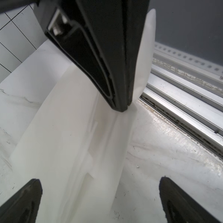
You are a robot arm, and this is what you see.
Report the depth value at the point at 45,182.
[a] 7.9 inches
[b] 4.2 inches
[a]
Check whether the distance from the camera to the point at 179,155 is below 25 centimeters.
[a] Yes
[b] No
[a]
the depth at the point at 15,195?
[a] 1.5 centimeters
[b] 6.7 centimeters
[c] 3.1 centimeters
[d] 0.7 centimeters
[b]
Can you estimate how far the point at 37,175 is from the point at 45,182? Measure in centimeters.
2.4 centimeters.
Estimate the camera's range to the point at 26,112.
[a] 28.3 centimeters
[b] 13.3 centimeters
[a]
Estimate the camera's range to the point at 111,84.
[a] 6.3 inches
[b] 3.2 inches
[b]
